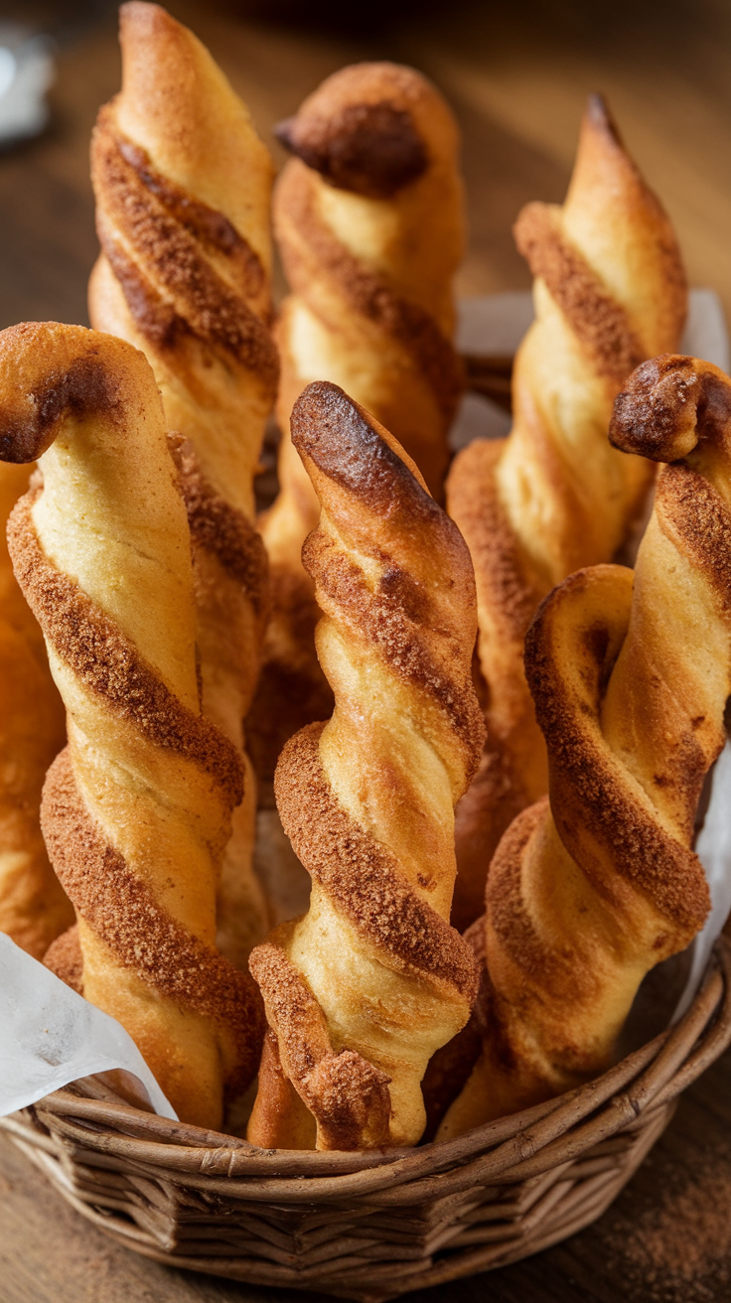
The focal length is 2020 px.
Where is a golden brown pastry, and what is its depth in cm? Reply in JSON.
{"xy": [558, 454], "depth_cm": 36.0}
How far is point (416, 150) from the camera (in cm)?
37.8
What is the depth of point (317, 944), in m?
0.29
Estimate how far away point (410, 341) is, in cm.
38.1
